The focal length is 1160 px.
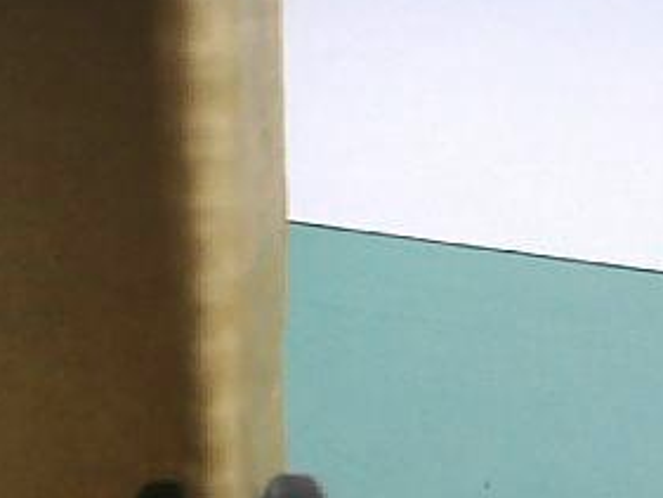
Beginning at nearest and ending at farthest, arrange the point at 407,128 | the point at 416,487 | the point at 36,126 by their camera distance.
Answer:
the point at 36,126 → the point at 416,487 → the point at 407,128

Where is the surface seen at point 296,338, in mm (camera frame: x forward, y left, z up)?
(574, 17, -44)

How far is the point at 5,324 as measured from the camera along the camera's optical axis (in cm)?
17.1

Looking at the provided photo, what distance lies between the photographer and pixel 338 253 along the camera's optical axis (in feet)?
2.018

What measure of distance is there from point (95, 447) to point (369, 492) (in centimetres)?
35.8

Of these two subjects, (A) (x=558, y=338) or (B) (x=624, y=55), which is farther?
(B) (x=624, y=55)

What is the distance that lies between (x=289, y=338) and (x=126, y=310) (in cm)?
40.5

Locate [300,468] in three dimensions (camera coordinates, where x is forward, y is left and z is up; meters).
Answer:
(0.524, 0.014, -0.099)

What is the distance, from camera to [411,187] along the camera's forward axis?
0.642 m

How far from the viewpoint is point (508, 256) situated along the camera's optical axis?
2.044 ft

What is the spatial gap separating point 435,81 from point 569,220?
4.86 inches

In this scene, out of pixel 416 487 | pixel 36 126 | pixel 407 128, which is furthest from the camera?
pixel 407 128

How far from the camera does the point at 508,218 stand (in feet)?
2.080

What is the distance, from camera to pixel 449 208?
2.080 feet

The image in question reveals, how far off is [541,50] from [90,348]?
1.934ft

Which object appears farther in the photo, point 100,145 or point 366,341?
point 366,341

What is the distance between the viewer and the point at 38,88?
164 mm

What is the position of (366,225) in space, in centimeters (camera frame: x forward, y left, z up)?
(62.2, -1.8, 1.2)

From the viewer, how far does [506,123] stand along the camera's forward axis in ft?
2.232

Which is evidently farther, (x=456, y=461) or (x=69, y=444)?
(x=456, y=461)

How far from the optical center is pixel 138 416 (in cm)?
17.3

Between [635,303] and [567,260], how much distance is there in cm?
4.0

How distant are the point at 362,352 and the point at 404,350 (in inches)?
0.82
